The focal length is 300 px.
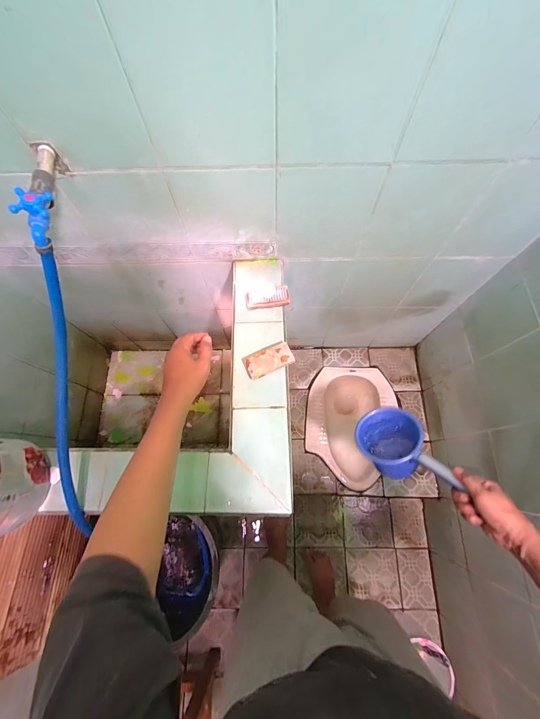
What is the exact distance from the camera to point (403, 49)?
0.394m

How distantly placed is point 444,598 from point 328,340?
108.2 centimetres

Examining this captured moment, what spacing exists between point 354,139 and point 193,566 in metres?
1.283

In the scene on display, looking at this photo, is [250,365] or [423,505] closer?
[250,365]

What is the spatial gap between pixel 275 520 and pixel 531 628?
782 millimetres

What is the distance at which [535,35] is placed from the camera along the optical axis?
0.387 m

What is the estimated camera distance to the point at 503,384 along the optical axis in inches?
31.89

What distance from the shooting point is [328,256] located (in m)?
0.777

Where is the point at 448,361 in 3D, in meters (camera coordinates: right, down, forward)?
(0.639, 0.008, 1.063)

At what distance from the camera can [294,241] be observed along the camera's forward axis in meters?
0.720

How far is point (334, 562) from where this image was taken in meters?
1.220

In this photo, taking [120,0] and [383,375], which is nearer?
[120,0]

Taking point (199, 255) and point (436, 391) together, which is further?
point (436, 391)

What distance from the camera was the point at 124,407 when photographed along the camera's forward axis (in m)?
1.332

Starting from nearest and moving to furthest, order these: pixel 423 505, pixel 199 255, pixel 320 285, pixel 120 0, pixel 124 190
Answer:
pixel 120 0 → pixel 124 190 → pixel 199 255 → pixel 320 285 → pixel 423 505

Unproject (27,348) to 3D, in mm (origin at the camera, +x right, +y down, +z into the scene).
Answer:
(-757, -36, 927)

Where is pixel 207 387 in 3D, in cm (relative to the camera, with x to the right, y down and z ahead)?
(-27.7, 12.7, 132.4)

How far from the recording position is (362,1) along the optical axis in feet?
1.176

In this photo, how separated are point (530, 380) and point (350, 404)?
682mm

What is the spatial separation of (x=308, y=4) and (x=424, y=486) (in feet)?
4.298

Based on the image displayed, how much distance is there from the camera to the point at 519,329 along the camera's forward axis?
763mm

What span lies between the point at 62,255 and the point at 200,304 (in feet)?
1.278

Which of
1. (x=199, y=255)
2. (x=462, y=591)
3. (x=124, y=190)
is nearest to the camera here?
(x=124, y=190)
